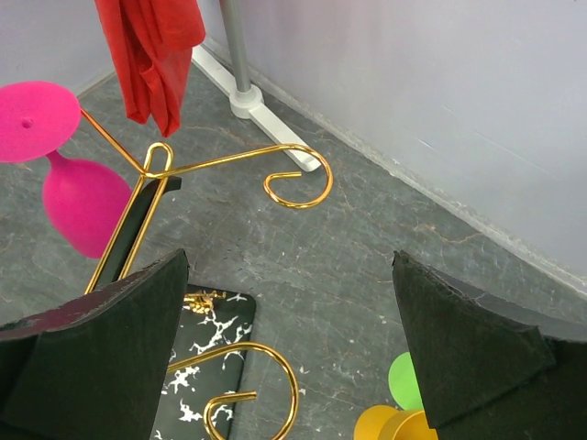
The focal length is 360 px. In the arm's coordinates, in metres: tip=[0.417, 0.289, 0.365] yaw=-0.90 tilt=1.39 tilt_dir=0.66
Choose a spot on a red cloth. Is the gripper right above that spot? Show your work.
Red cloth: at (151, 34)
Where the gripper would land: (274, 365)
Offset right in the image: about -0.116 m
Offset up in the image: about 0.231 m
Image right, in the arm's axes = (cos(yaw), sin(yaw)) = (cos(-0.90), sin(-0.90)) = (0.622, -0.783)
Image up, in the arm's axes = (-sin(yaw), cos(yaw)) = (0.783, 0.622)
Move = offset right * image right + offset up * image up = -0.116 * (0.622, -0.783) + 0.231 * (0.783, 0.622) = (0.109, 0.235) m
Goal = tip + move = (0.417, 0.289) + (0.109, 0.235) = (0.526, 0.524) m
Distance to move = sqrt(0.109^2 + 0.235^2) = 0.259 m
Lined up (within 0.02 m)? 0.259 >= 0.02, so no
